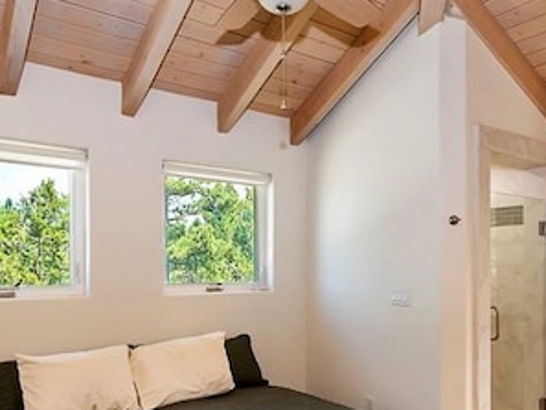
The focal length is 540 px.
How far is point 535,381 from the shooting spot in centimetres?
357

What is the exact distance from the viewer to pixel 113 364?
279cm

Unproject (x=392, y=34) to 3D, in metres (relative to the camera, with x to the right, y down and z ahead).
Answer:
(0.70, -0.97, 3.26)

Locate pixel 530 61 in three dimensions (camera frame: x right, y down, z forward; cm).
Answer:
(162, -88, 344)

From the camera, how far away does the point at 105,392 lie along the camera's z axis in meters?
2.68

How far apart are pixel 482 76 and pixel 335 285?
1.60 m

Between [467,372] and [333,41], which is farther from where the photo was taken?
[333,41]

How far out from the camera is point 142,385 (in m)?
2.87

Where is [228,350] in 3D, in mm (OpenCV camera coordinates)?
(-274, 931, 3389)

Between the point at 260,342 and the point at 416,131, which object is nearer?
the point at 416,131

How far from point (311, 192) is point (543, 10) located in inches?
72.2

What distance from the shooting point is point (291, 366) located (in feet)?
12.7

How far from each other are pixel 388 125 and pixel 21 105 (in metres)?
2.08

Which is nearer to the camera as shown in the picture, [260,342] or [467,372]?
[467,372]

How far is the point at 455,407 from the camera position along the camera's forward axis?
2.85 metres

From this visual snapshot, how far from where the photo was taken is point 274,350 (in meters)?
3.82

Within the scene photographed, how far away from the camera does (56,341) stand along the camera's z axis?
3035 millimetres

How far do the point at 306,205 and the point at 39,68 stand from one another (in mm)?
1918

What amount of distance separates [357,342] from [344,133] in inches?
55.4

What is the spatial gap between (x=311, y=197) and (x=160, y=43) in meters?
1.59

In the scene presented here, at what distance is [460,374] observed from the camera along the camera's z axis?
2891mm
